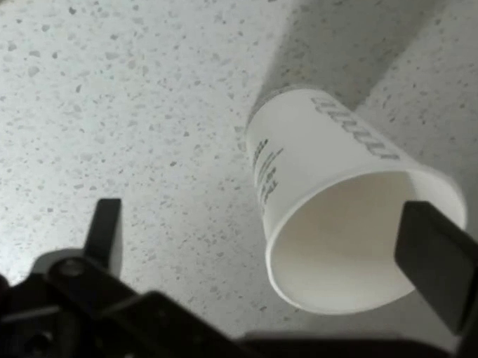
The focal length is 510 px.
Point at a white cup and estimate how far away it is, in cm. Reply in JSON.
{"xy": [337, 179], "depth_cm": 18.6}
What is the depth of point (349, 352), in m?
0.092
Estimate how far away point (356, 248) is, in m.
0.236
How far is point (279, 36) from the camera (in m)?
0.252
